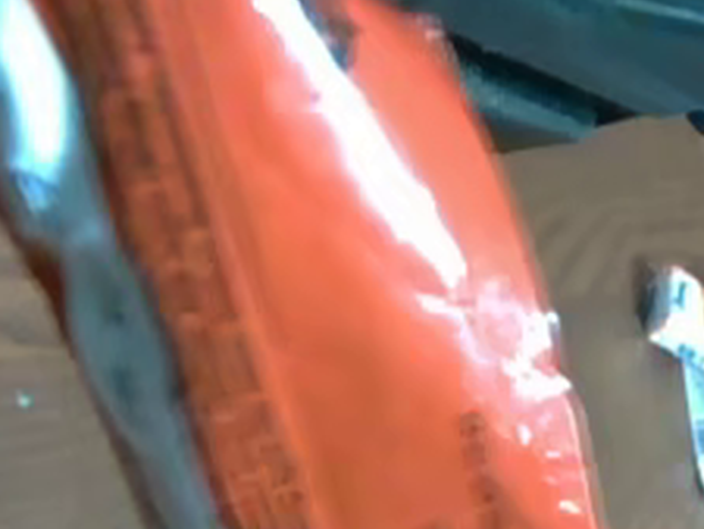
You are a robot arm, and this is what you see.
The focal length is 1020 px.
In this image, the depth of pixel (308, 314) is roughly 6.1cm.
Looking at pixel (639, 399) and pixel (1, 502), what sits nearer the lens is pixel (1, 502).
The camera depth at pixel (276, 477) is 6.3cm.
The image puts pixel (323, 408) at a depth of 6.2cm.
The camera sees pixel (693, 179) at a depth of 86.9cm.
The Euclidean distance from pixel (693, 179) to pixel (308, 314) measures 86.6cm.
